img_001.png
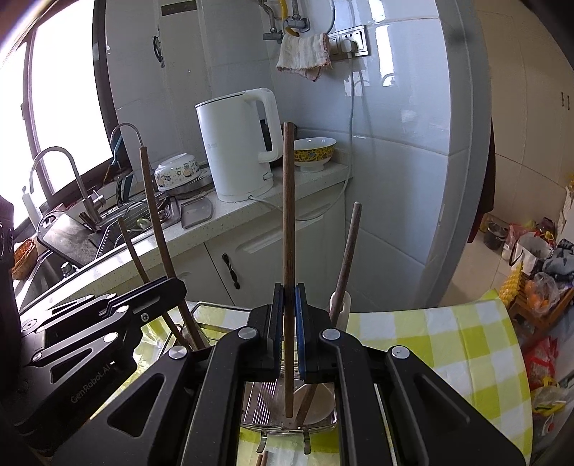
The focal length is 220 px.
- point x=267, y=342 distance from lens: 8cm
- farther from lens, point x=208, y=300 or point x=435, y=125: point x=208, y=300
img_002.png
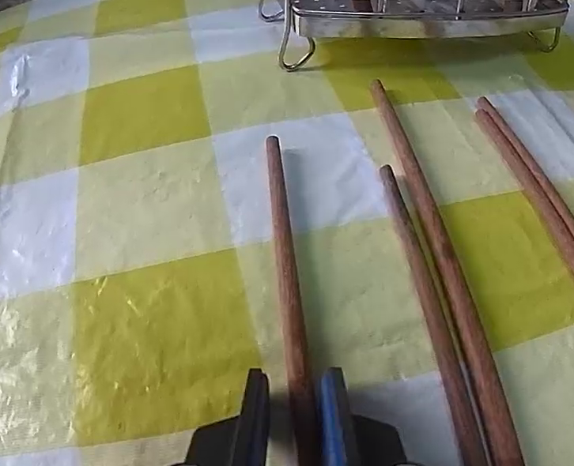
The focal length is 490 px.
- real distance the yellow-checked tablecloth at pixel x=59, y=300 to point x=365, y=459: 12cm
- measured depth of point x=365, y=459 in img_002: 8cm
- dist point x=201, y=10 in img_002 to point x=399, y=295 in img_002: 21cm
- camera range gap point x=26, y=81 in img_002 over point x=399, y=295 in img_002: 8cm
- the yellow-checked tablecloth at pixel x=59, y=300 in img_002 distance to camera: 15cm
